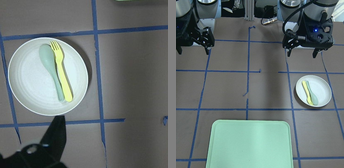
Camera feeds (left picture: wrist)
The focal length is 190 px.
The yellow fork at pixel (62, 73) sits 36 centimeters from the gripper's fingertips.
